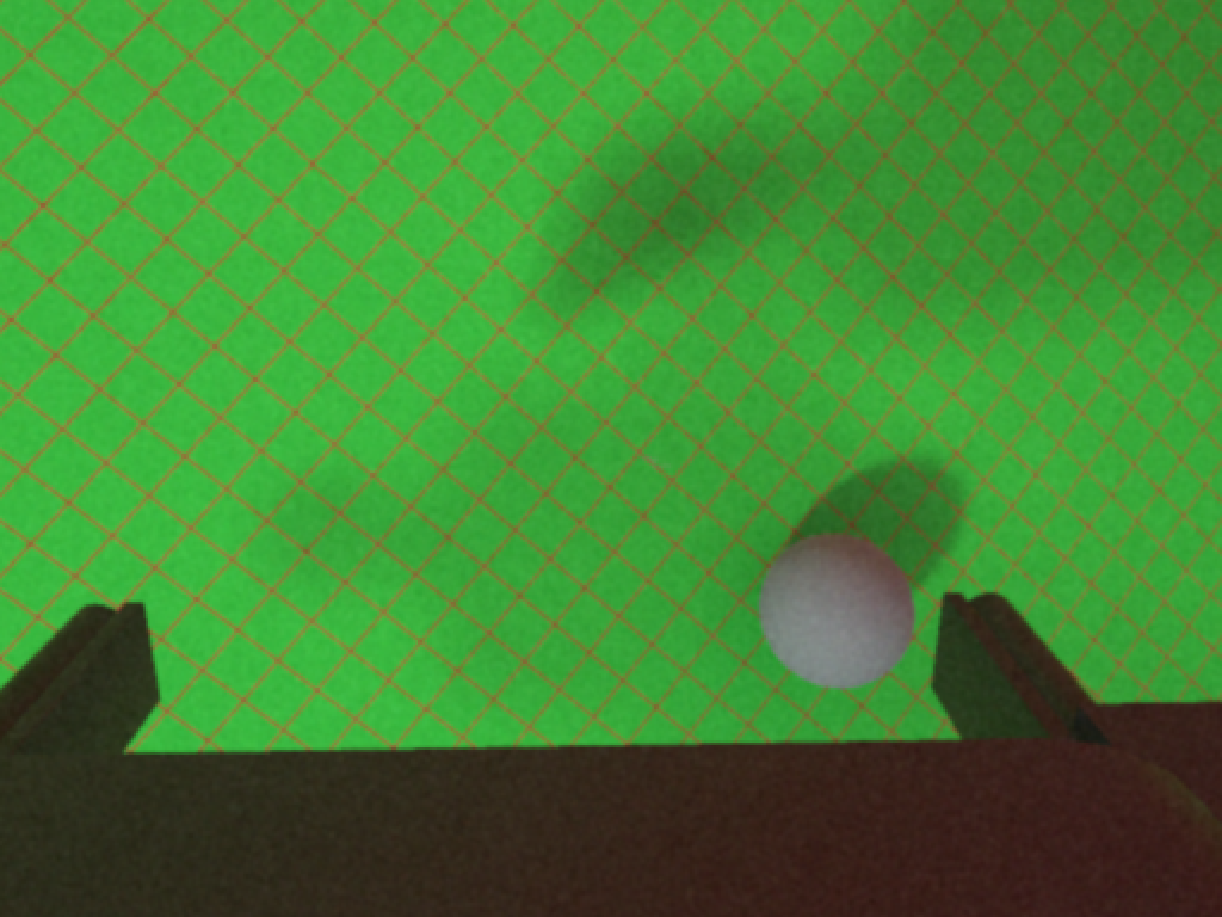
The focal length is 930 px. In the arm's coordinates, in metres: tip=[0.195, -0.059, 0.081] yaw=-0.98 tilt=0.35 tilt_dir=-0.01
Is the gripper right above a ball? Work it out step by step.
Ball: pixel (836, 610)
Where the gripper would land: (483, 538)
Gap right in the image: about 0.059 m
Gap up in the image: about -0.011 m
Image right, in the arm's axes = (cos(yaw), sin(yaw)) = (cos(-0.98), sin(-0.98)) = (0.557, -0.830)
Image up, in the arm's axes = (-sin(yaw), cos(yaw)) = (0.830, 0.557)
Move = gap right * image right + gap up * image up = 0.059 * (0.557, -0.830) + (-0.011) * (0.830, 0.557) = (0.024, -0.055) m
Target = tip + move = (0.195, -0.059) + (0.024, -0.055) = (0.219, -0.114) m
Distance to move = sqrt(0.024^2 + (-0.055)^2) = 0.060 m
Lined up (within 0.02 m)? 0.060 >= 0.02, so no
